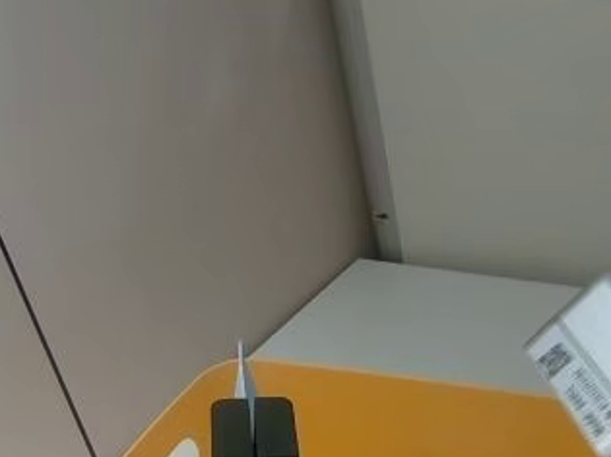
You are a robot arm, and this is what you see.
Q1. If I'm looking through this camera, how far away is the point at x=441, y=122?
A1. 804 millimeters

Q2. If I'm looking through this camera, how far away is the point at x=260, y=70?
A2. 738 millimeters

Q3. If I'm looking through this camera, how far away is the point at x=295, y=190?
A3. 822 millimeters

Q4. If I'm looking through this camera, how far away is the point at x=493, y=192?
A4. 811 millimeters

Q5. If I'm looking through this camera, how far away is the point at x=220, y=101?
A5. 697 millimeters

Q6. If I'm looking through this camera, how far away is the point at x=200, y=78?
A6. 671 millimeters

